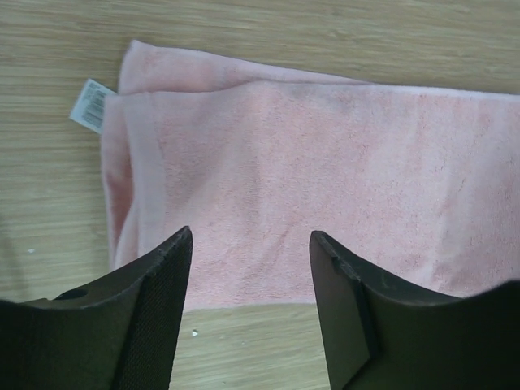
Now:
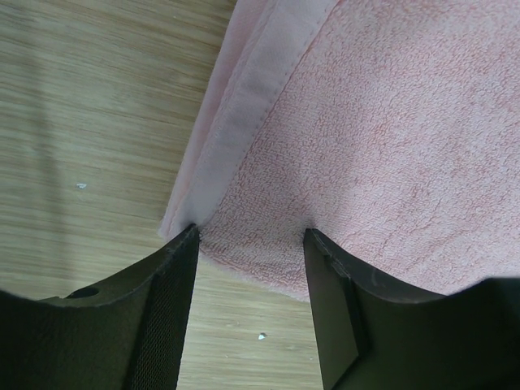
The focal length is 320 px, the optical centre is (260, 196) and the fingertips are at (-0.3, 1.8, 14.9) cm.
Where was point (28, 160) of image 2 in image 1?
out of view
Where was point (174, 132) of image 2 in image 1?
[81, 200]
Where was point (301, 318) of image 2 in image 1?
[219, 309]
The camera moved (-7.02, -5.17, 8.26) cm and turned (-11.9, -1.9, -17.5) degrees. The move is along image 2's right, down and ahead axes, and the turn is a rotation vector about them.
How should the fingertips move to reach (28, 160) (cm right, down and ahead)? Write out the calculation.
Same point in image 1: out of view, so can't triangulate
Estimated depth ~ 13.3 cm
Right of the camera ~ -9.8 cm
Down from the camera ~ -1.5 cm
Offset = (right, down, depth) - fingertips = (-9.8, -1.5, 13.3) - (-0.3, 1.8, 14.9) = (-9.5, -3.3, -1.6) cm
Is that point where the fingertips would close? no
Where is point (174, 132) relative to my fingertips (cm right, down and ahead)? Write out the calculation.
Same point in image 1: (81, 200)
Lens distortion: small
Corrected for the turn = (81, 200) rotated by (11.9, 1.9, 17.5) degrees = (106, 80)
Parallax in x = 106 - 174 = -68 px
Pixels from centre = 106 - 260 = -154 px
Depth = (focal length * move right - pixels from centre * move ahead) / parallax = (320 * (-7.02) - (-154) * 8.26) / (-68) = (-2246.4 - (-1272.04)) / (-68) = -974.36 / (-68) = 14.3 cm
Right of the camera = (x - centre x) * depth / focal length = (174 - 260) * 14.3 / 320 = -3.8 cm
Down from the camera = (y - centre y) * depth / focal length = (132 - 196) * 14.3 / 320 = -2.9 cm
Offset = (right, down, depth) - fingertips = (-3.8, -2.9, 14.3) - (-0.3, 1.8, 14.9) = (-3.5, -4.7, -0.6) cm
Is that point where the fingertips would close? no
